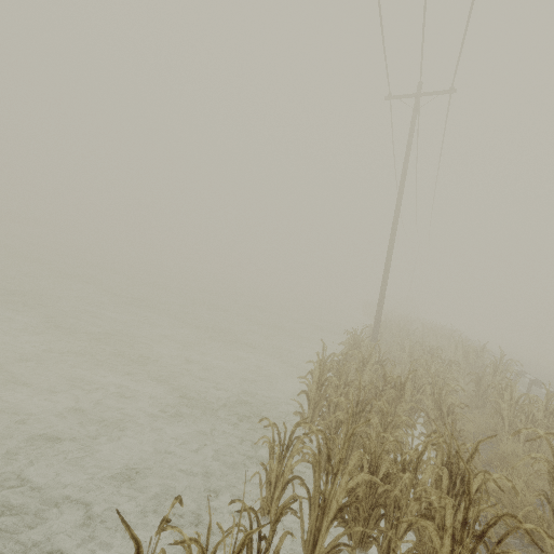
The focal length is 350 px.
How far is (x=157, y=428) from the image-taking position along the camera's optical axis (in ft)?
20.3

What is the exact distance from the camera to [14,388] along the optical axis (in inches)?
253

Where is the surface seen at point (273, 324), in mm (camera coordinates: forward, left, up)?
(20260, 195, -2840)

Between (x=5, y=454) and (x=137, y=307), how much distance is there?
12.3 meters

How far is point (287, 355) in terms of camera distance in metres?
13.8

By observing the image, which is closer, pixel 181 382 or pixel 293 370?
pixel 181 382

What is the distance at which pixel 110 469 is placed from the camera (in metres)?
4.82

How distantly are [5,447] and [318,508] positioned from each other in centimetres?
436

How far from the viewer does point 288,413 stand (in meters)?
8.19

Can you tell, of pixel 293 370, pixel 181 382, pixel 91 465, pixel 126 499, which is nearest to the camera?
pixel 126 499

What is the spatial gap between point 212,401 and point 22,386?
3.72 m

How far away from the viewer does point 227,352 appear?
1219 centimetres

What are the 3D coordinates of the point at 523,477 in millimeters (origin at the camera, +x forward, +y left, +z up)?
(5361, -3826, -3135)

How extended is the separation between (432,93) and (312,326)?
1434 centimetres

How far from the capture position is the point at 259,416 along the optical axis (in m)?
7.65

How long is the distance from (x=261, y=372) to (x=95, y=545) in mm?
7439

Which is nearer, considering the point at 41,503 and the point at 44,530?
the point at 44,530

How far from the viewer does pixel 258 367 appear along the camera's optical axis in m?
11.3

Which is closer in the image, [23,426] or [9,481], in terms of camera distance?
[9,481]

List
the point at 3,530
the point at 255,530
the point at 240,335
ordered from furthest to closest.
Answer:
the point at 240,335
the point at 3,530
the point at 255,530

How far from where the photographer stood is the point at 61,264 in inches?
1003

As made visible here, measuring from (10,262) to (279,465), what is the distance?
22922 millimetres
